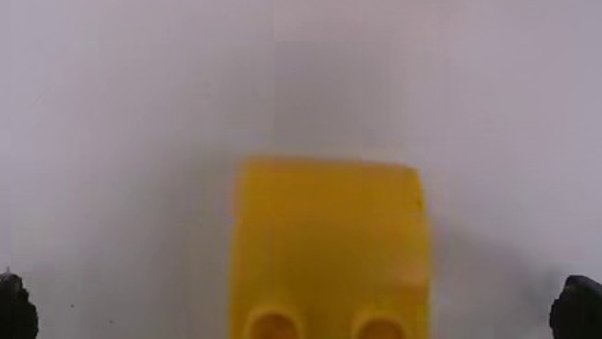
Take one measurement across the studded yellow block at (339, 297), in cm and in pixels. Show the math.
True span ≈ 3.1 cm
Edges: (228, 296), (429, 299)
Span in pixels = √((429 - 228)² + (299 - 296)²) = 201 px
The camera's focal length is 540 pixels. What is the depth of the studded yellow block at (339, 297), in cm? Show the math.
Distance = focal length × true span / span in pixels = 540 × 3.1 / 201 = 8.3 cm
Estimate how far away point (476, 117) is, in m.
0.103
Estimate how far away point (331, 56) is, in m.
0.103
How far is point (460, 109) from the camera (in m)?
0.103
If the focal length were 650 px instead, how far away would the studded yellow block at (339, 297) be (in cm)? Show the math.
Distance = focal length × true span / span in pixels = 650 × 3.1 / 201 = 10.0 cm
